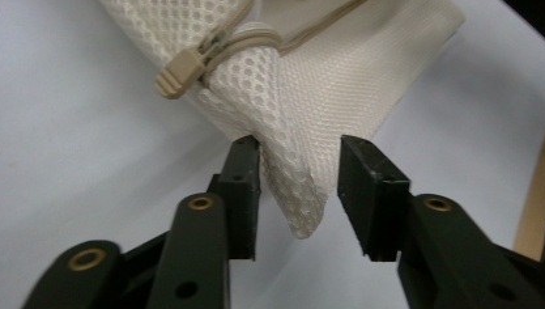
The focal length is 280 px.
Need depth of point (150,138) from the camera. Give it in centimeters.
roughly 13.2 centimeters
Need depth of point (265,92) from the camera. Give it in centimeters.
roughly 9.4 centimeters
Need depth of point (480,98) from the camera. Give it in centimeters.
roughly 23.8 centimeters
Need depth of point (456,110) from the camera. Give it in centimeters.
roughly 22.1 centimeters
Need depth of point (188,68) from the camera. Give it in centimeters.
roughly 8.8 centimeters
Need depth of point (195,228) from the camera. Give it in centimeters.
roughly 6.0 centimeters
